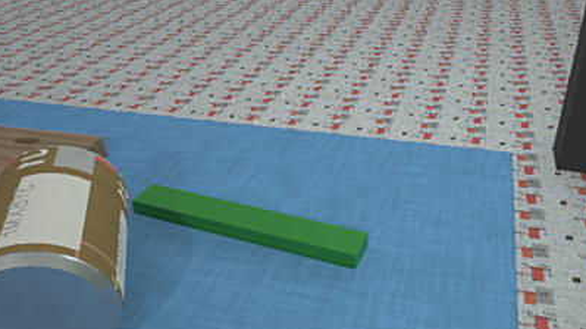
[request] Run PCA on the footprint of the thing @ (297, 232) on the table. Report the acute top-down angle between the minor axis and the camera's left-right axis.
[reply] 63 degrees
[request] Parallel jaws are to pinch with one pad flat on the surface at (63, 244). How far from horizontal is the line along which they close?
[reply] 59 degrees
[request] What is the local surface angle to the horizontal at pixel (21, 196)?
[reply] 7 degrees
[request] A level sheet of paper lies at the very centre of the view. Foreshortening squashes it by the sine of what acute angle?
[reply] 30 degrees
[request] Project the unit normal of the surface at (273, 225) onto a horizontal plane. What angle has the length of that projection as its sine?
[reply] 0 degrees
